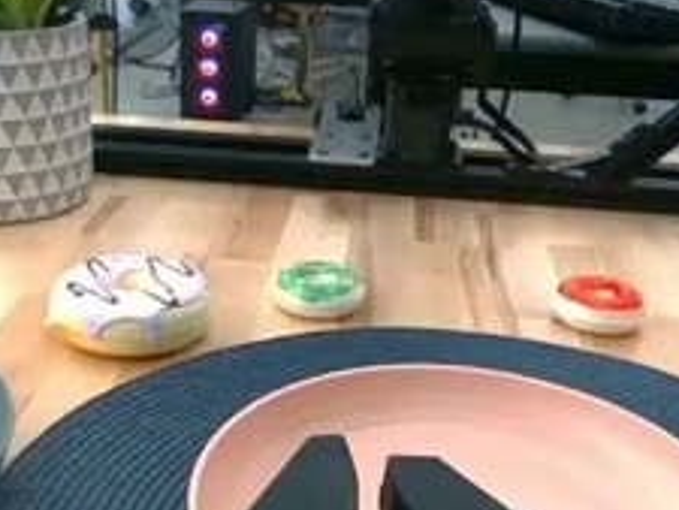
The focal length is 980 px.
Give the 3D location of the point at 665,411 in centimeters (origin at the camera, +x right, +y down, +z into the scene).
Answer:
(15.8, 7.7, 48.0)

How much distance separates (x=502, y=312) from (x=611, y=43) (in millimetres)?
687

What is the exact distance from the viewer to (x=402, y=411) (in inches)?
16.67

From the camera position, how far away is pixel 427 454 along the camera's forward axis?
0.406 metres

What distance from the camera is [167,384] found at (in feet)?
1.557

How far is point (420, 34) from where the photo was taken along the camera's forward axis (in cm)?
71.2

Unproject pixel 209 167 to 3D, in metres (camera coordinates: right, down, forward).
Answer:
(-0.109, -0.072, 0.813)

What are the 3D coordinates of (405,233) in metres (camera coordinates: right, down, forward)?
(0.046, -0.014, 0.710)

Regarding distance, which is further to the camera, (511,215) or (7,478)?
(511,215)

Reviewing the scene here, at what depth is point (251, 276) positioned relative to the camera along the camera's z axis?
2.057ft

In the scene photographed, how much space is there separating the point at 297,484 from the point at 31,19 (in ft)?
2.246

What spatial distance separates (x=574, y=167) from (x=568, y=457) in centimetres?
45.0

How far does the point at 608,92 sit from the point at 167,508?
90.3cm

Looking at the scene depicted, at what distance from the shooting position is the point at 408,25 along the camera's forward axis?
70.3 cm

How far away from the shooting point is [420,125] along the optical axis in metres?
0.805

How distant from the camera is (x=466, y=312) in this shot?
1.939 feet

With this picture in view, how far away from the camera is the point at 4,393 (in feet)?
1.362

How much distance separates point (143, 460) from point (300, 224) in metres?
0.324

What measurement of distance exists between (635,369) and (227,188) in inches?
14.83
